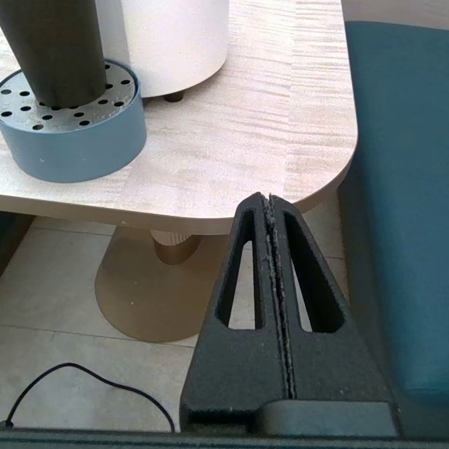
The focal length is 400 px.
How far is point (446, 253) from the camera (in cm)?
67.7
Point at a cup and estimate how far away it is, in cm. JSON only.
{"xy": [49, 46], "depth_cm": 28.5}
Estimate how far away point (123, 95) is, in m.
0.335
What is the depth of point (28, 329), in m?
1.019
